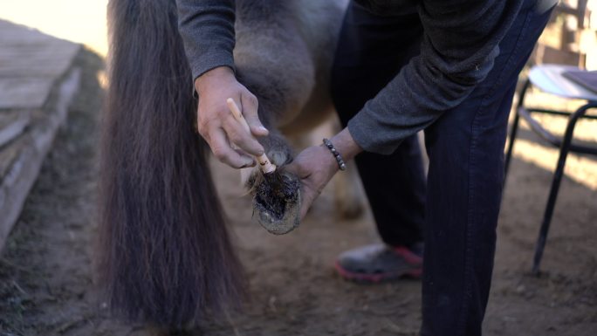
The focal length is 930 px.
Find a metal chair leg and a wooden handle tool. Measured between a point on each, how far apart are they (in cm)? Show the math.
Metal chair leg: pixel (515, 128), depth ~ 256.1 cm
Wooden handle tool: pixel (243, 122), depth ~ 170.2 cm
Offset in the image plane ~ 70.0 cm
Depth offset = 256.1 - 170.2 = 85.9 cm
Distance = sqrt(offset in the image plane**2 + depth offset**2) = sqrt(70.0**2 + 85.9**2) = 110.8 cm
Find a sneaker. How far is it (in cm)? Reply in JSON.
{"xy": [380, 264], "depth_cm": 239.5}
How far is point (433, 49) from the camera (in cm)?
175.7
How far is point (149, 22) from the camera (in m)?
1.93
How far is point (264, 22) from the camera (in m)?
2.06
